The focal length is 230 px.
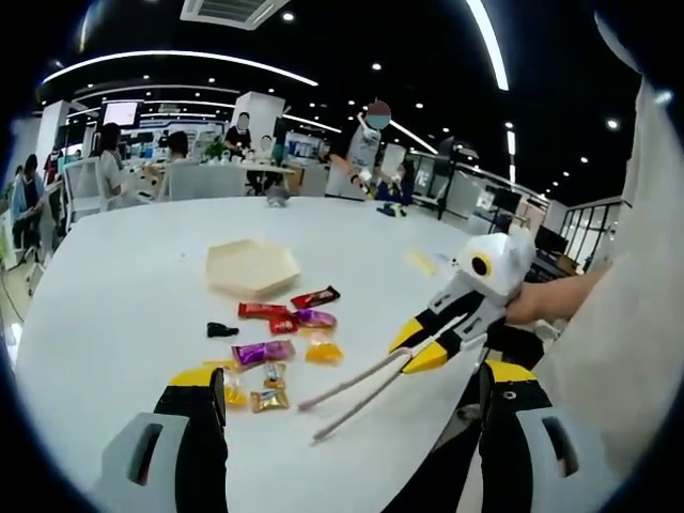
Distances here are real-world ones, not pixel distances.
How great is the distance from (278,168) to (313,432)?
361.3cm

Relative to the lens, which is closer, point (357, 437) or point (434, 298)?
point (357, 437)

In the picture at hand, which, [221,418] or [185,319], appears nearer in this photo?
[221,418]

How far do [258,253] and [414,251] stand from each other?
1.915 feet

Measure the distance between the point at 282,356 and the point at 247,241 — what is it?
1.128ft

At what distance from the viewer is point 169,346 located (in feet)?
0.752

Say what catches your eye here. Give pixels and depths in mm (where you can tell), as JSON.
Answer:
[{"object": "white table", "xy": [128, 289]}, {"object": "cream hexagonal container", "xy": [248, 267], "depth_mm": 463}]

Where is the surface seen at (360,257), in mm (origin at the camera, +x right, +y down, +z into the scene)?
(37, -19, 682)

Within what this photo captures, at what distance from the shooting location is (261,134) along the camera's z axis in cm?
450.2

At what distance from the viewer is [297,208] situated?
104.2 cm

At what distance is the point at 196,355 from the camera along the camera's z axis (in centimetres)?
23.8

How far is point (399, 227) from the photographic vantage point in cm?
118.3

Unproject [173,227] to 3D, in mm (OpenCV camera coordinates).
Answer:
(-558, -115, 559)

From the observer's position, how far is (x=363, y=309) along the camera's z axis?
0.443 m

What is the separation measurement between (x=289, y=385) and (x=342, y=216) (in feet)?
3.058

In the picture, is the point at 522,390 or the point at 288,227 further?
the point at 288,227

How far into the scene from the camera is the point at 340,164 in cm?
151.1

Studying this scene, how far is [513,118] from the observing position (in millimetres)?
2448
